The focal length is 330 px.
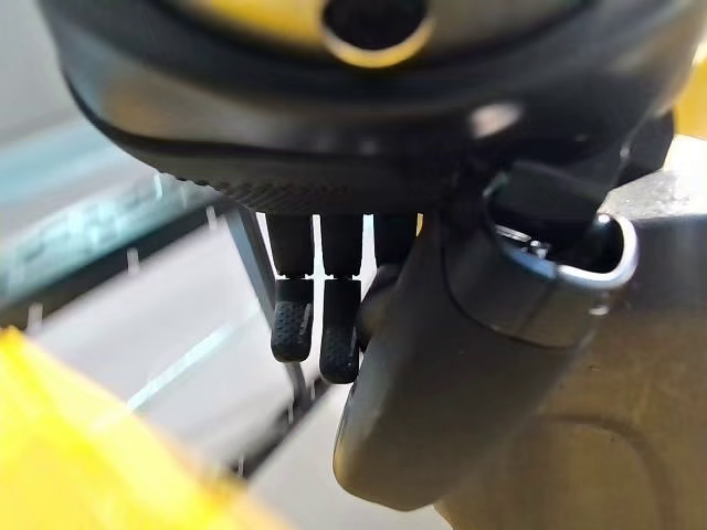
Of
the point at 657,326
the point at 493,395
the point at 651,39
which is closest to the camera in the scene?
the point at 651,39

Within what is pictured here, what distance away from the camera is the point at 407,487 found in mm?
83

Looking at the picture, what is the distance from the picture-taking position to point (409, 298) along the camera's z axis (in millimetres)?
63

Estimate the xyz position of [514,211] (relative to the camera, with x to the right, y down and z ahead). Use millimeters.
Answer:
(23, -11, 53)

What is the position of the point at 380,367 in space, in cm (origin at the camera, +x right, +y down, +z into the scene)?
(0.2, 1.9, 7.1)

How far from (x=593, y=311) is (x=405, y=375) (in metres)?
0.034

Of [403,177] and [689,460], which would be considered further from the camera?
[689,460]

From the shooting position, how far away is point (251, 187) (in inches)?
2.68

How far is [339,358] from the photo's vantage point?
0.130 m

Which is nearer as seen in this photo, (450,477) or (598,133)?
(598,133)

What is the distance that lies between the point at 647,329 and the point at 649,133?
55 millimetres

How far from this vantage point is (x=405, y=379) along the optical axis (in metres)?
0.066

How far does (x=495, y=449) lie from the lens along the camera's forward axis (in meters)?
0.070

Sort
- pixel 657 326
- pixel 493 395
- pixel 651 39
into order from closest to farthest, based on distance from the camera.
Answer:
pixel 651 39, pixel 493 395, pixel 657 326

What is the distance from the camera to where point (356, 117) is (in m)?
0.051

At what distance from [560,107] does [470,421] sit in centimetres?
5.6

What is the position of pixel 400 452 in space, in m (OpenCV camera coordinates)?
(0.007, 0.039, 0.076)

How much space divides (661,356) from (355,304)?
0.323ft

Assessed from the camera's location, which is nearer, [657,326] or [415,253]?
[415,253]

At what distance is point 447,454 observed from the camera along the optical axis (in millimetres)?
72

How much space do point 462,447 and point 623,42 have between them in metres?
0.072

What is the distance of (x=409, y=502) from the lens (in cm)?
8.9

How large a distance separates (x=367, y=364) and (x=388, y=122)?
5.1cm
